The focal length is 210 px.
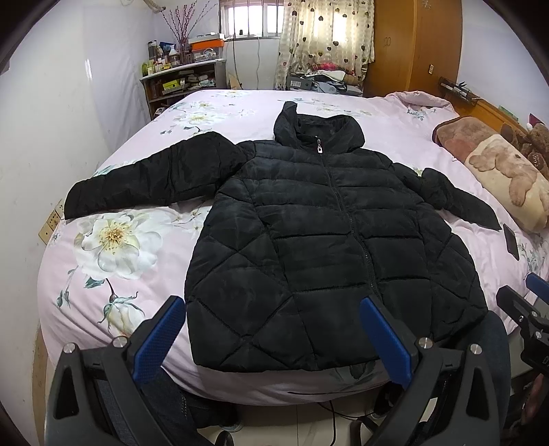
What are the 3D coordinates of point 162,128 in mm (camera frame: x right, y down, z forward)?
(-385, -379, 603)

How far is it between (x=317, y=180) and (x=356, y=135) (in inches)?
10.41

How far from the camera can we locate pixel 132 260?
28.4 centimetres

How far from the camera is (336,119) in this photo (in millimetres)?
597

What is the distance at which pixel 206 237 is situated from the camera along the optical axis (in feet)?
0.96

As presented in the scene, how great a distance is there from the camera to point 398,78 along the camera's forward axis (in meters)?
1.09

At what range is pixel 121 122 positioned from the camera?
1.11 metres

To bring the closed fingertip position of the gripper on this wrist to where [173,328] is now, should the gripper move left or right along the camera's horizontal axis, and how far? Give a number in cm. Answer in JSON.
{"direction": "left", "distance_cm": 5.1}

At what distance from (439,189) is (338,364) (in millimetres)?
476

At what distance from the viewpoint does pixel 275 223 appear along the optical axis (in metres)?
0.32

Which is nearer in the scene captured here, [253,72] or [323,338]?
[323,338]

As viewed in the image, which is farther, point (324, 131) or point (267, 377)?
point (324, 131)

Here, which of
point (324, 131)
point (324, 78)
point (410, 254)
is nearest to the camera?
point (410, 254)

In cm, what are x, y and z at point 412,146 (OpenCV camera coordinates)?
(57.3, -36.1, 65.6)

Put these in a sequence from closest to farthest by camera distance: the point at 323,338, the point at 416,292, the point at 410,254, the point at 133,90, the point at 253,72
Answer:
the point at 323,338 → the point at 416,292 → the point at 410,254 → the point at 133,90 → the point at 253,72

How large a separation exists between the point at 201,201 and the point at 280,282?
0.24m

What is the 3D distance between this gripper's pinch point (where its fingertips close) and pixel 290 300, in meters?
0.12

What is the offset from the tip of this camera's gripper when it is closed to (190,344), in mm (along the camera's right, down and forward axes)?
(-86, 84, 63)

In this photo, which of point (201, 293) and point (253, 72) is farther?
point (253, 72)

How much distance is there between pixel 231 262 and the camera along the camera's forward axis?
0.27m

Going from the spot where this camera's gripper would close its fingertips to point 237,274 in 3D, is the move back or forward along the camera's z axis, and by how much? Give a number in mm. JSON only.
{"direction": "forward", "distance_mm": 123}

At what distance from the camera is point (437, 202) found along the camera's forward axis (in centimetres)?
38.7

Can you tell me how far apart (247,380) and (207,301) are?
0.12 metres

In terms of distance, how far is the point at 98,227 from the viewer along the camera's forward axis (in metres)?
0.30

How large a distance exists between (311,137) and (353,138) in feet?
0.41

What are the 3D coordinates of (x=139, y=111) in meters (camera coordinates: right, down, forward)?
(-1.120, -1.054, 1.298)

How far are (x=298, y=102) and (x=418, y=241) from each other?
92.0cm
